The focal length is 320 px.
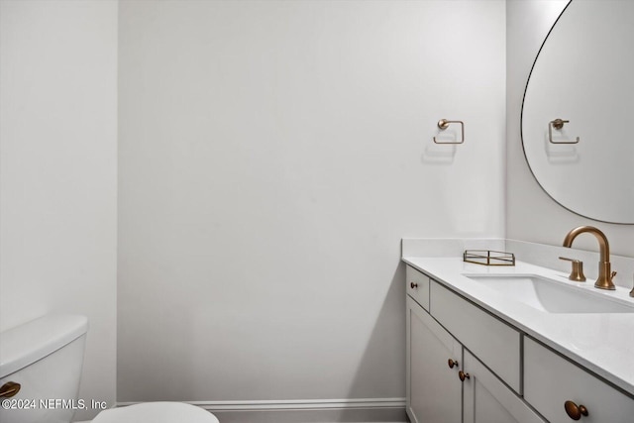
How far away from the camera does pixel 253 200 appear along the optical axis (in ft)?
5.39

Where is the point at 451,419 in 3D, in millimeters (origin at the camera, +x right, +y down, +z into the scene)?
(456, 706, 1087)

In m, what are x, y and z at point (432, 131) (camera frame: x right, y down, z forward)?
(0.60, -0.42, 1.67)

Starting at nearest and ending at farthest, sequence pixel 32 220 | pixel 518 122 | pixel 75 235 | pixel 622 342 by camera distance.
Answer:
pixel 622 342 < pixel 32 220 < pixel 75 235 < pixel 518 122

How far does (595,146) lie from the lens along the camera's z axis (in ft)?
3.83

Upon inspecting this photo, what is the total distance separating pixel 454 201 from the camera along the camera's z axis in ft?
5.49

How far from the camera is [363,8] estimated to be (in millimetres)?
1651

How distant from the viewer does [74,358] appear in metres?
1.07

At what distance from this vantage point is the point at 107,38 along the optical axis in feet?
5.10

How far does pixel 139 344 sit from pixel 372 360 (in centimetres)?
120

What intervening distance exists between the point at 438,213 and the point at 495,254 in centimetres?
36

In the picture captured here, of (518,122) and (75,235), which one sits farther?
(518,122)

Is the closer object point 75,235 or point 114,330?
point 75,235

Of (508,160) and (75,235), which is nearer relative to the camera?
(75,235)

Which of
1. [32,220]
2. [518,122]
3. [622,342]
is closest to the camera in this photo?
[622,342]

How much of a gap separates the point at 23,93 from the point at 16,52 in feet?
0.43

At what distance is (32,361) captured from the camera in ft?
2.96

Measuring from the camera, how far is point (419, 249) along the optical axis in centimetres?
165

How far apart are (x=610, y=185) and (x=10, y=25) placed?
209 centimetres

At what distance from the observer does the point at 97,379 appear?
1.49m

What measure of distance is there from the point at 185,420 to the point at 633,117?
67.9 inches

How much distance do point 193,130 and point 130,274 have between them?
81cm

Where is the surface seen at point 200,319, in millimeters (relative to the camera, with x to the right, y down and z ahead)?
(-595, 552, 1637)
